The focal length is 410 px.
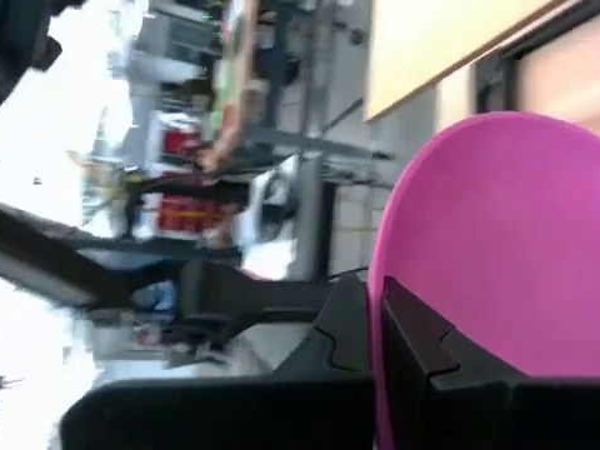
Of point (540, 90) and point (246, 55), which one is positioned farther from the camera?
point (246, 55)

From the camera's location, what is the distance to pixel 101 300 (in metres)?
0.379

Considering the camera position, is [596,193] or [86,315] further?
[86,315]

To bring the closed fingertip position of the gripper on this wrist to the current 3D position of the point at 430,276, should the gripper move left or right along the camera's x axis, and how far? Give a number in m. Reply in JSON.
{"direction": "right", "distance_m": 0.023}

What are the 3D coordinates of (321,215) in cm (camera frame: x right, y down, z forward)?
(4.6, -1.9, 82.1)

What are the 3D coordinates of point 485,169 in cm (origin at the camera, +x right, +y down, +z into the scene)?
(6.9, -2.1, 14.5)

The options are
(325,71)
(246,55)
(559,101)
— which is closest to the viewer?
(559,101)

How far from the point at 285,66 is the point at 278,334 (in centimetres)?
252.3

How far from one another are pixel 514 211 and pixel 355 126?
3.110 m

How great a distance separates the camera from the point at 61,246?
1.200ft

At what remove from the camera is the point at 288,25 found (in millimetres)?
3019

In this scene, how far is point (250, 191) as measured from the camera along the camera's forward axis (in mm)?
1176

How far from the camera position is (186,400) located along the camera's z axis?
0.036m

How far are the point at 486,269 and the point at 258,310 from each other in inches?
12.59

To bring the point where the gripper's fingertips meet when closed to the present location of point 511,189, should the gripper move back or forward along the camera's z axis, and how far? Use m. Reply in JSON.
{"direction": "forward", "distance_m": 0.043}

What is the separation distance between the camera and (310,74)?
3277 mm

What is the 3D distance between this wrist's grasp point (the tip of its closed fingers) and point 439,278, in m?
0.037

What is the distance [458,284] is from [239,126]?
7.464ft

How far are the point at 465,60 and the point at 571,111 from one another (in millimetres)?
294

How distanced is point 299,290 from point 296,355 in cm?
40.3

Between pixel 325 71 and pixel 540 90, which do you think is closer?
pixel 540 90

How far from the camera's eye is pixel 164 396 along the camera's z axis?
0.036 meters

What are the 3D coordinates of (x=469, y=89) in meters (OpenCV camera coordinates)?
(0.273, -0.219, 0.629)

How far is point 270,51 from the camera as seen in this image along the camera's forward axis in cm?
297.0

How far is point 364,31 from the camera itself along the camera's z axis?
10.164 ft

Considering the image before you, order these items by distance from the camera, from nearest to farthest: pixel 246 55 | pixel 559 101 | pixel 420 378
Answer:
pixel 420 378 → pixel 559 101 → pixel 246 55

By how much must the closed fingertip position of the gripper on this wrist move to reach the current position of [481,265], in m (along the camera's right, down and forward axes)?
(0.046, -0.005, 0.035)
